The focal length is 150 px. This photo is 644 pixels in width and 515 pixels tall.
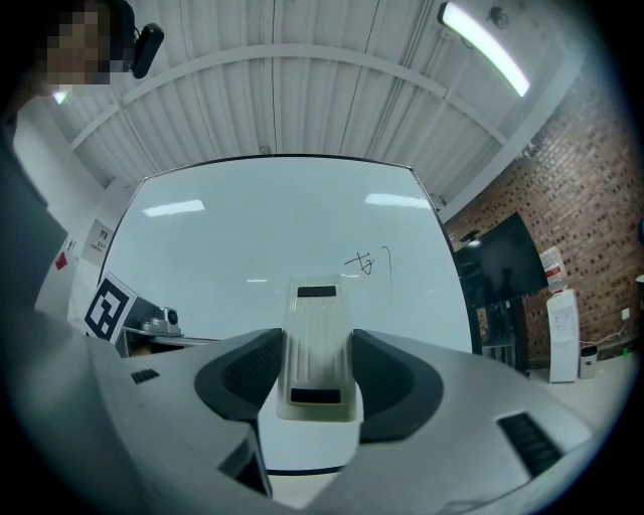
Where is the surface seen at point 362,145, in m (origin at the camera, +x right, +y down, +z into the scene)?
(0.426, -1.179, 1.373)

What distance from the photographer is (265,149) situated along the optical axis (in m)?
1.344

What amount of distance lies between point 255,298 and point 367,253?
0.265 meters

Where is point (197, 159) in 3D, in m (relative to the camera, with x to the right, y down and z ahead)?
(-1.405, -1.096, 1.248)

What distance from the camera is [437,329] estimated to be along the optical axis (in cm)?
29.0

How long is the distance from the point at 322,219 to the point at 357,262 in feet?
0.446

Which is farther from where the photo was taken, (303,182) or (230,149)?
(230,149)

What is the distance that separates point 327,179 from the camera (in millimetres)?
436

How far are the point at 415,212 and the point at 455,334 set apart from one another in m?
0.365

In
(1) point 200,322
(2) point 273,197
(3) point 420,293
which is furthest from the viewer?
(2) point 273,197

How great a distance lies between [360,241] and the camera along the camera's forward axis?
0.360 metres

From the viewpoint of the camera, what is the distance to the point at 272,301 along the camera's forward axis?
286mm

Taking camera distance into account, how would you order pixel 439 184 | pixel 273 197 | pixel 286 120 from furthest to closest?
pixel 439 184, pixel 286 120, pixel 273 197

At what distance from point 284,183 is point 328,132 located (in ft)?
4.297

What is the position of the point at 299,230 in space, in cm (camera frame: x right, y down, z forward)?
(-5.5, -6.1, 35.4)

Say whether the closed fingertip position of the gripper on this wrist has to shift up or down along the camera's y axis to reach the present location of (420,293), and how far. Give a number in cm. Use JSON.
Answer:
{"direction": "down", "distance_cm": 3.5}

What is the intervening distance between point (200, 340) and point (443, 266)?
61.1cm

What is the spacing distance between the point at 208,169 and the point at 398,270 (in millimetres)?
677

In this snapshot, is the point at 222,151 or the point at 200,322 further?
the point at 222,151

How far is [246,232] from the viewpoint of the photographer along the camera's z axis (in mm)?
338

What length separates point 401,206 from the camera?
0.426 metres

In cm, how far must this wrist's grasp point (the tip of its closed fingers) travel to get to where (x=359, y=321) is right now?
21.3

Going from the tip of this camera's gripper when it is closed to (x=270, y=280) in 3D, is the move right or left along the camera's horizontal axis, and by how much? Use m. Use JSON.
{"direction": "left", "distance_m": 0.101}

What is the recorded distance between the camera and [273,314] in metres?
0.276

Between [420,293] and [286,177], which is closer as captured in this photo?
[420,293]

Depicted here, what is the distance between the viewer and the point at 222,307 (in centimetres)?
26.8

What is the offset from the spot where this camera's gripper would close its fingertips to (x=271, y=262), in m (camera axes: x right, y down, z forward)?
(-0.103, -0.041, 0.211)
